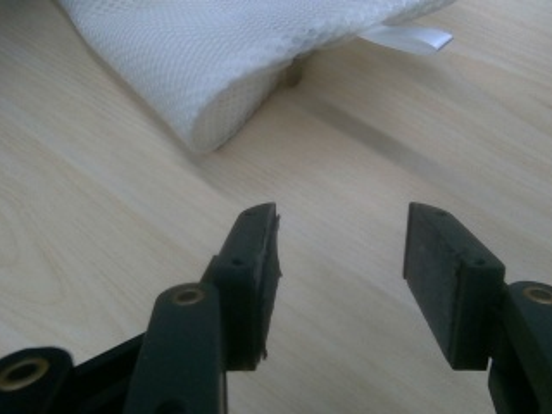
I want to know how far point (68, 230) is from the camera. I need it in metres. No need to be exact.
Approx. 0.18 m.
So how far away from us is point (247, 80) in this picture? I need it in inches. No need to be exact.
Approx. 7 in.
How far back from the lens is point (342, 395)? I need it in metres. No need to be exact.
Approx. 0.14 m.
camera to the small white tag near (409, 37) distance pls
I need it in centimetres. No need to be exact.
Approx. 17 cm.
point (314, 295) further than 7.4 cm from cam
Yes.
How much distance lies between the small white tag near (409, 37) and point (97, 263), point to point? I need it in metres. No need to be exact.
Approx. 0.18 m.
